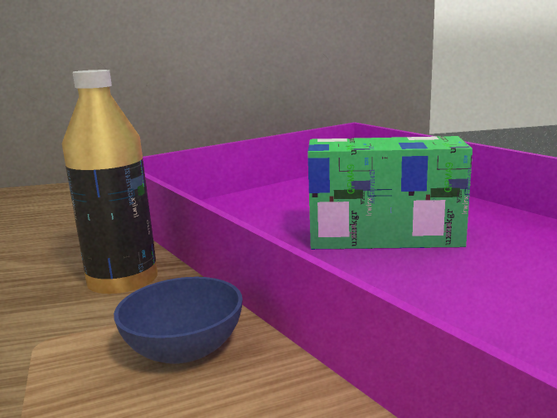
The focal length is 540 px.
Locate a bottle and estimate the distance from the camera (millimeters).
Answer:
(108,190), 481 millimeters

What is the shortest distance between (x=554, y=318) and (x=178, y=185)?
0.494m

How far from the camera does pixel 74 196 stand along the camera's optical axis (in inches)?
19.33

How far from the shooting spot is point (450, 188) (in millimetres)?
541

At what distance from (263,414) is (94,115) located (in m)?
0.286

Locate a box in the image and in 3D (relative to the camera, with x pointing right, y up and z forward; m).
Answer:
[389,192], at (0.113, 0.017, 0.549)

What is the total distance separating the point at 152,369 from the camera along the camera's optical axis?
0.392 metres

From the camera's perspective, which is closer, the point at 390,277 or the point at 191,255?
the point at 390,277

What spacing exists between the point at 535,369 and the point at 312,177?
1.102 ft

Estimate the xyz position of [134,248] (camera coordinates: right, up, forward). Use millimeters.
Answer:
(-131, -36, 506)

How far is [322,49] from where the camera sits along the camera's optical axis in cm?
90.1

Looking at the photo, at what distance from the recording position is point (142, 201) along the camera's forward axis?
506 millimetres

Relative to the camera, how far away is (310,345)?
39.4 centimetres

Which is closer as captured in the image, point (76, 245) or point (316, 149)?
point (316, 149)

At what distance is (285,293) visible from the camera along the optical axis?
0.408 metres

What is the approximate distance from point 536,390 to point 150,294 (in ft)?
0.968

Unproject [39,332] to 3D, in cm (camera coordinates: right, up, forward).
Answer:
(-19.3, -9.9, 45.2)

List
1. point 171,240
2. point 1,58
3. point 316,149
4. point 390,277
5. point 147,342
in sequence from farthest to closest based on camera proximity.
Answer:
point 1,58 → point 171,240 → point 316,149 → point 390,277 → point 147,342

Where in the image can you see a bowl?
[179, 317]

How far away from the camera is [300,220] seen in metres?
0.666
